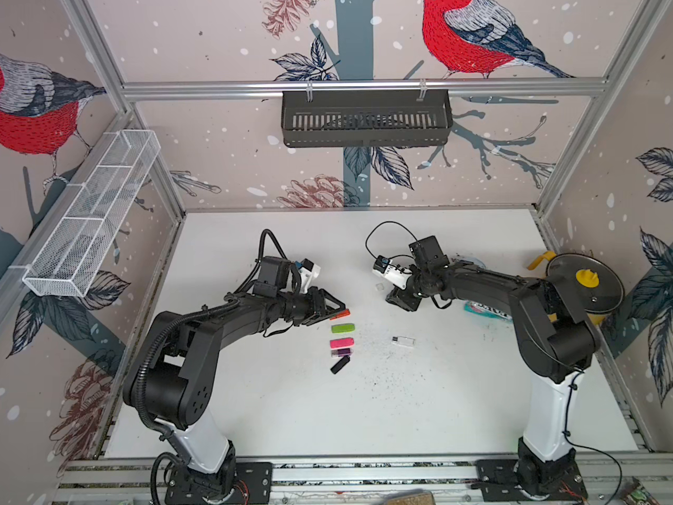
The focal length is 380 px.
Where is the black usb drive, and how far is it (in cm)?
(338, 366), 89.9 cm
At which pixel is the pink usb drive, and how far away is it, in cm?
(334, 343), 93.3 cm
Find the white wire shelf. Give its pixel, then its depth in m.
(65, 270), 0.703 m
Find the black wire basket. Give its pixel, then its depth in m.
(310, 118), 0.960 m
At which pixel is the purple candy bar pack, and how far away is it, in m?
(635, 494), 0.720 m
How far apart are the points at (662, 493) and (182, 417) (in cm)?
89.8
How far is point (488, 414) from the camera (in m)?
0.842
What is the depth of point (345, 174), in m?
1.187
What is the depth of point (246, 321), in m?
0.638
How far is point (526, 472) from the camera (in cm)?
66.4
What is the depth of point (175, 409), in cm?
46.4
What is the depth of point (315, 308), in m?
0.808
